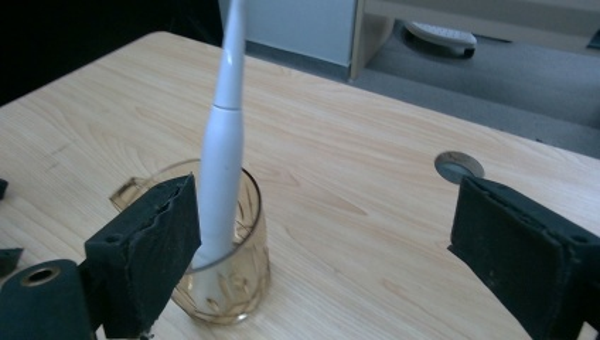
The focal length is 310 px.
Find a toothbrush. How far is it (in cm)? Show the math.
Location: (224, 132)
Opposite edges: (205, 132), (243, 136)
Size in the image = √((243 - 205)² + (136 - 132)²) = 38 px
Actual size ≈ 2.0 cm
Distance from the camera = focal length · actual size / size in the image = 310 · 2.0 / 38 = 16.3 cm
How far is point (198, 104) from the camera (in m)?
0.403
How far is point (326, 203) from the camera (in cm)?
29.4
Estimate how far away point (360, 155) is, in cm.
33.6
